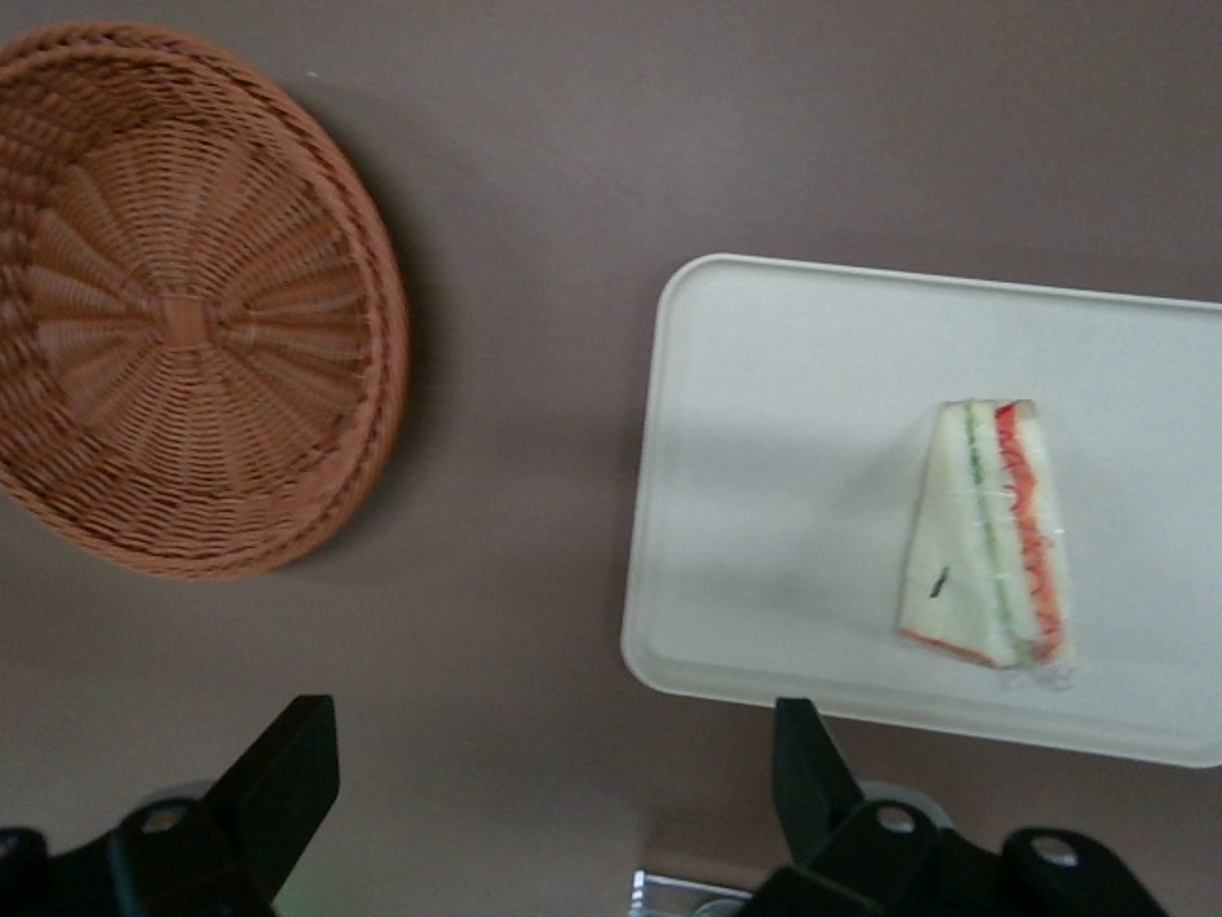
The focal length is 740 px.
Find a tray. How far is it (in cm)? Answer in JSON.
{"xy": [799, 383], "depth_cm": 41.6}
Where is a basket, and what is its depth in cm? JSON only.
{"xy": [205, 310], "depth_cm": 43.1}
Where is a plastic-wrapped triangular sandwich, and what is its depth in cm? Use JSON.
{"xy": [986, 597], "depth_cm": 36.2}
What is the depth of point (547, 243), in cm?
41.4
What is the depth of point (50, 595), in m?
0.512
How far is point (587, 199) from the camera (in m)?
0.406
